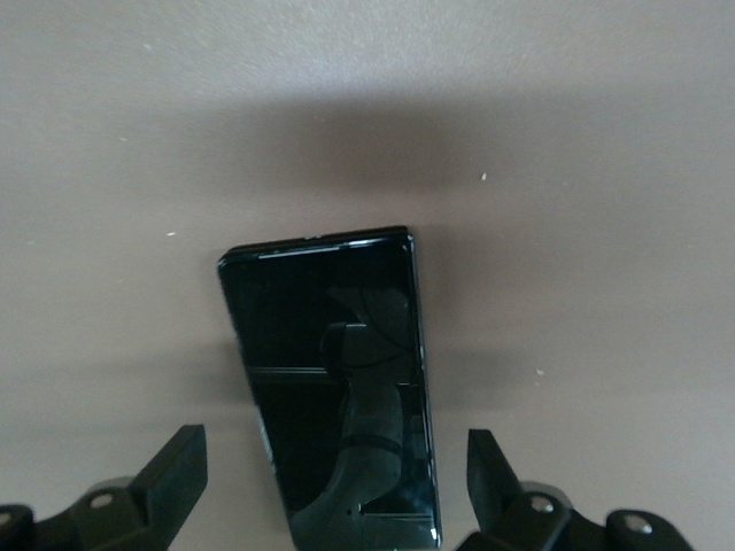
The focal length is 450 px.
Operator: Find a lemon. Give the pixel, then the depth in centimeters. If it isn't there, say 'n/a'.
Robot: n/a
Operator: Tell me if the phone at x=333, y=390 is beyond 10 cm from the camera. (Y/N)
If it isn't there, say 'n/a'.
Robot: Y.
